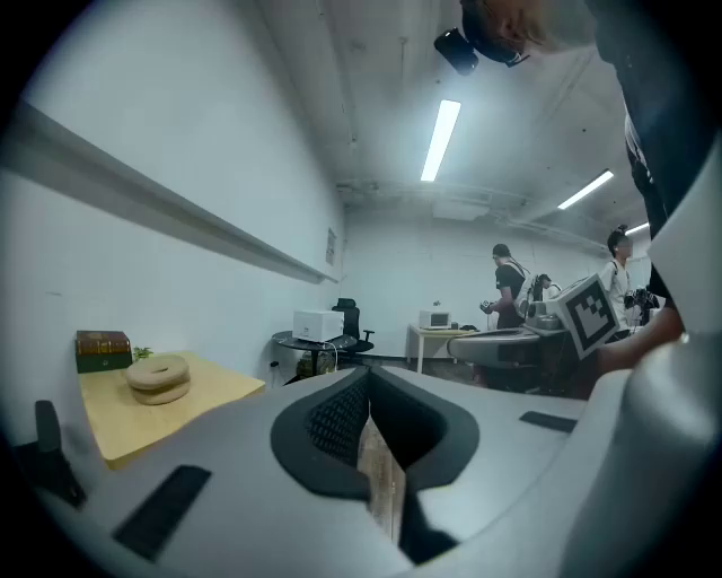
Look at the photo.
Need to know the nearer one: the spot at pixel column 361, row 308 or the spot at pixel column 291, row 187.
A: the spot at pixel column 291, row 187 B: the spot at pixel column 361, row 308
A
Compare the spot at pixel column 280, row 167 with the spot at pixel column 351, row 244: which one is closer to the camera?
A: the spot at pixel column 351, row 244 B: the spot at pixel column 280, row 167
B
Can you measure the spot at pixel column 426, row 191 to the spot at pixel column 361, row 308?
A: 8.9 feet B: 19.3 feet
A
Give me the direct distance from the spot at pixel column 291, row 187 to the spot at pixel column 410, row 194.
A: 3.3 feet B: 5.1 feet C: 8.0 feet
C
Estimate depth: the spot at pixel column 278, row 274.
A: 0.6 feet B: 1.3 feet C: 2.6 feet D: 5.4 feet
D
